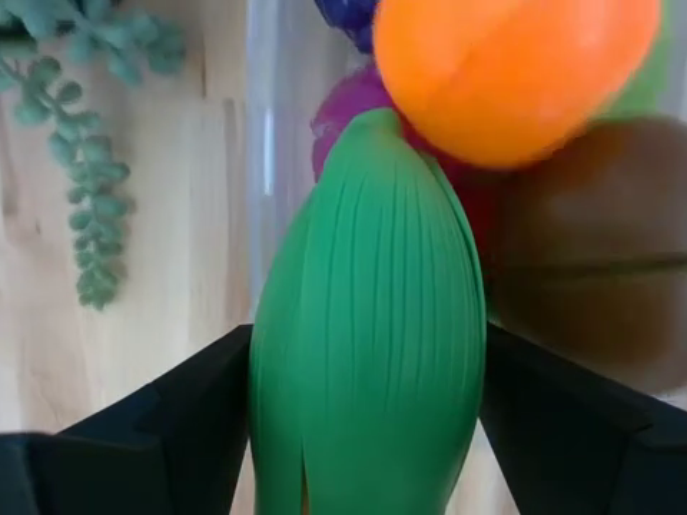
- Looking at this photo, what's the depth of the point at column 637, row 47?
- About 0.09 m
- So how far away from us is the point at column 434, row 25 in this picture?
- About 0.09 m
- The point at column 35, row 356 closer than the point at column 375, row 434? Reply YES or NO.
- NO
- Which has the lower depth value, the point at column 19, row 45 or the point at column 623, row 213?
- The point at column 623, row 213
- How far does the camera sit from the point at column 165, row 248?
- About 0.19 m
